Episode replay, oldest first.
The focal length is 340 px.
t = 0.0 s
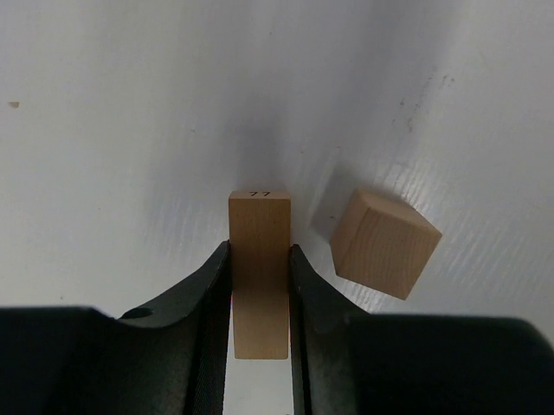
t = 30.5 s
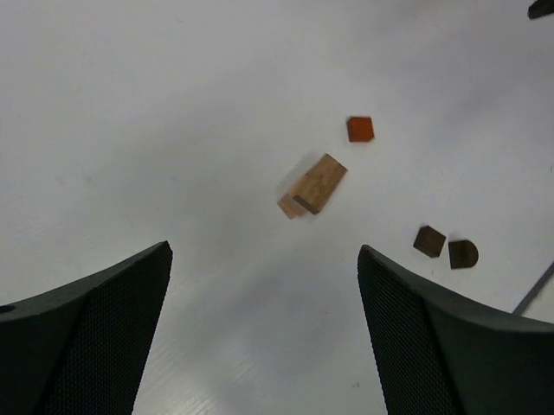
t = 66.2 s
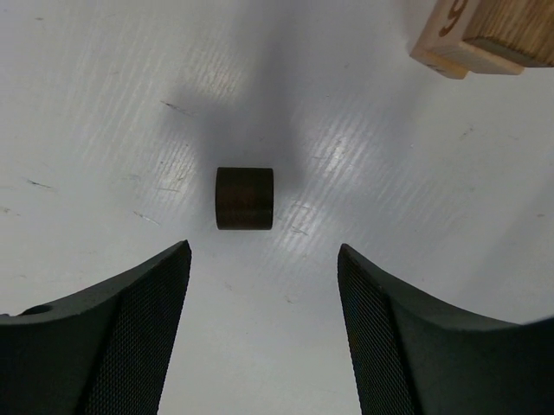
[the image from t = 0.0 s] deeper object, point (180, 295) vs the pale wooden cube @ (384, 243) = pale wooden cube @ (384, 243)
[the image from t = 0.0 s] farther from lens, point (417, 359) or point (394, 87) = point (394, 87)
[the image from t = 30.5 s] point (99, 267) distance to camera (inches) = 13.3
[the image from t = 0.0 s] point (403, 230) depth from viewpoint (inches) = 4.8
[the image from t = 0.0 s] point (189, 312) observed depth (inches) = 2.9
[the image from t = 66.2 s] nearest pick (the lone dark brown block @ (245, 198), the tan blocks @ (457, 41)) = tan blocks
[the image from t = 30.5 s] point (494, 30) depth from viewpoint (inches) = 21.3
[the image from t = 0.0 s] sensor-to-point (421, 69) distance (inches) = 5.1
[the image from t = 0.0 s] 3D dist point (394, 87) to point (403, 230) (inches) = 2.3
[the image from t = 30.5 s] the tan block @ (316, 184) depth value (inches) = 13.6
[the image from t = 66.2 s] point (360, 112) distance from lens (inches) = 6.8
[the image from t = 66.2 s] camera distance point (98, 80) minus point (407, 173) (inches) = -1.1
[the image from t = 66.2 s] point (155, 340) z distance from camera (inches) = 4.3
